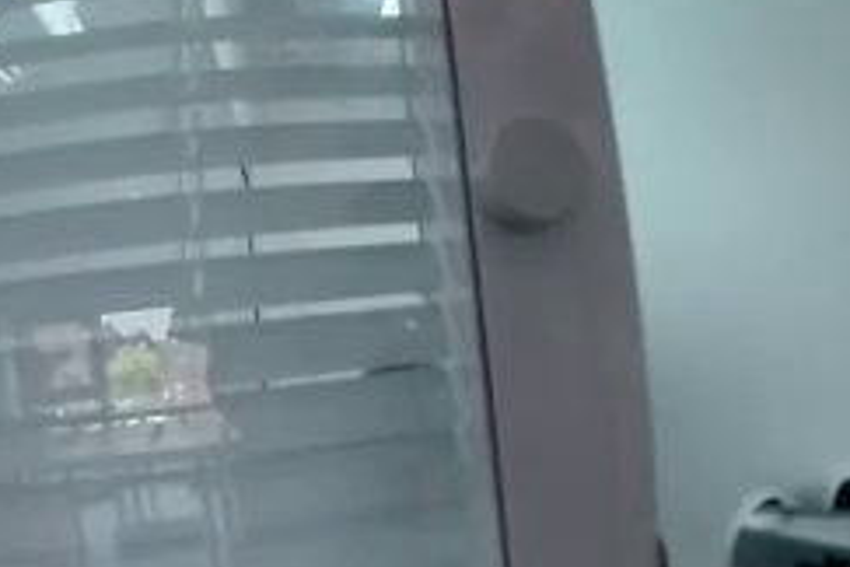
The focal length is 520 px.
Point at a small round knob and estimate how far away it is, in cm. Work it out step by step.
Position in the image: (533, 173)
Edge pixels: (533, 120), (533, 232)
Apparent size = 232 - 120 = 112 px
Physical size ≈ 3.2 cm
Depth = focal length · physical size / apparent size = 520 · 3.2 / 112 = 14.9 cm
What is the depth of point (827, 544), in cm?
16.2
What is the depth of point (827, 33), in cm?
27.3
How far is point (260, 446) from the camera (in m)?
0.14
